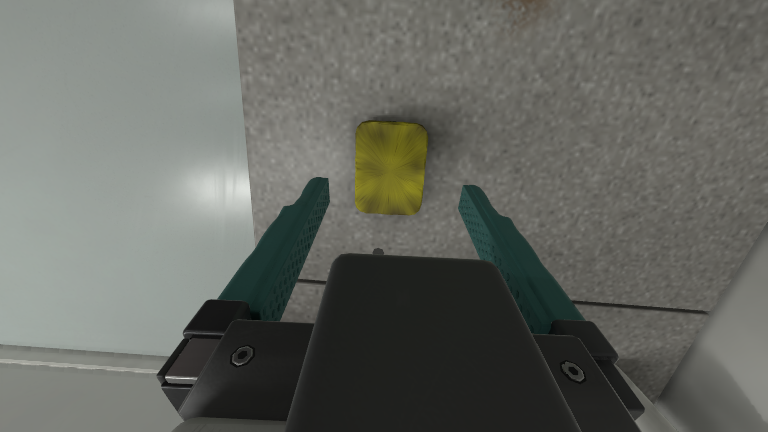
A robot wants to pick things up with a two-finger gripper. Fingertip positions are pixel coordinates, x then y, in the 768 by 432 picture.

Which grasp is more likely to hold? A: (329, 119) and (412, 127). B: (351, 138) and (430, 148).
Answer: B

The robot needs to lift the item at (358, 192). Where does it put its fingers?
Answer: [[347, 164], [432, 169]]

